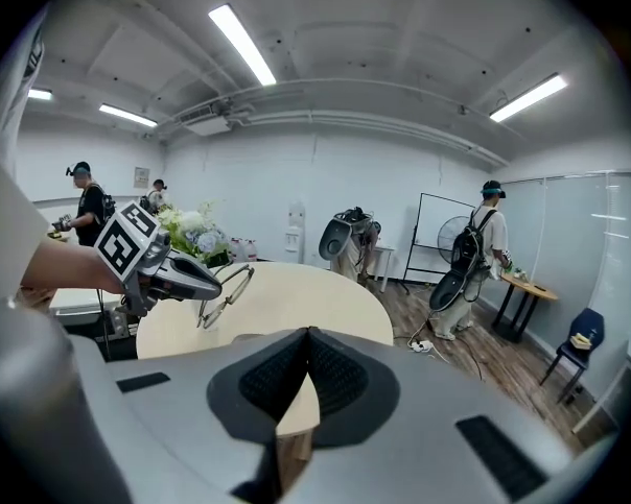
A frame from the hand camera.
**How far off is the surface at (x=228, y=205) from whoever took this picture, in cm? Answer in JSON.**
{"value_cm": 295.7}

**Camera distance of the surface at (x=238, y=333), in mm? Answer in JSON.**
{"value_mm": 428}

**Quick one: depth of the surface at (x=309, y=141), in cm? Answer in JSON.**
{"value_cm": 247.9}

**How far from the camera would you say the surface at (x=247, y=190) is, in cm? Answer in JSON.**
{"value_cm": 283.4}

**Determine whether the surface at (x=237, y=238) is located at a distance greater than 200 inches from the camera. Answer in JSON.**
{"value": false}

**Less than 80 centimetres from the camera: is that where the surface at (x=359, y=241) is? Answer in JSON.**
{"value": false}

